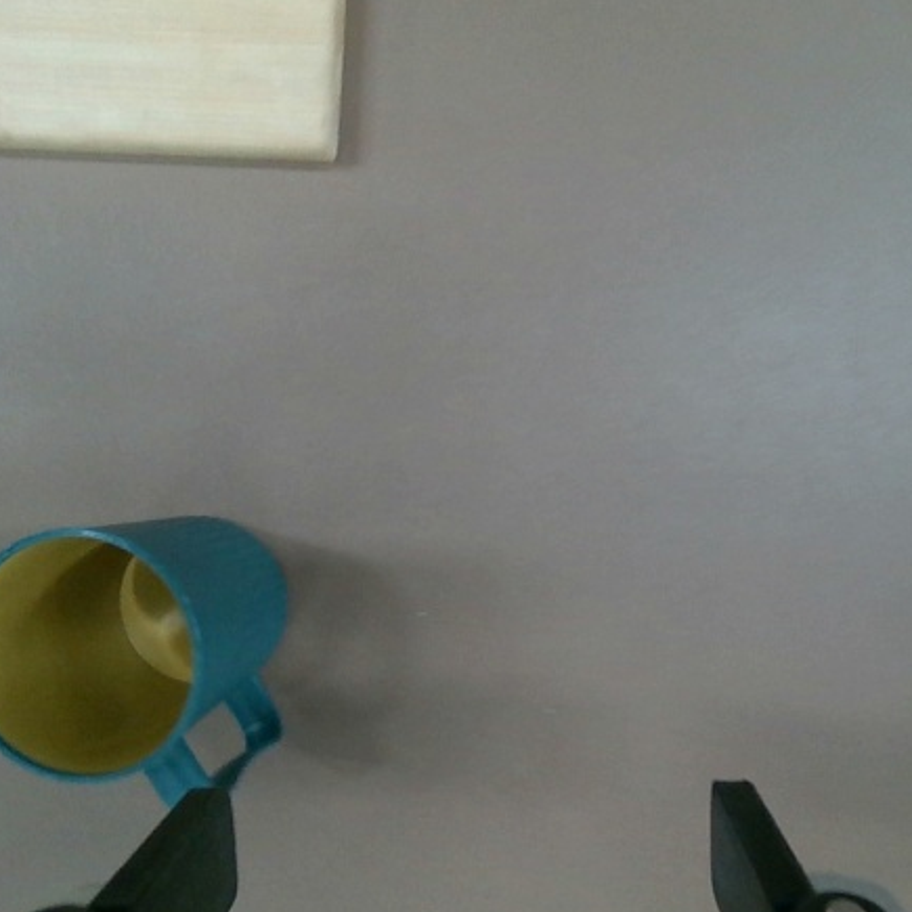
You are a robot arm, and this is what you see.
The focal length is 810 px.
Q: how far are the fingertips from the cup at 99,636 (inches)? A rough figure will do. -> 9
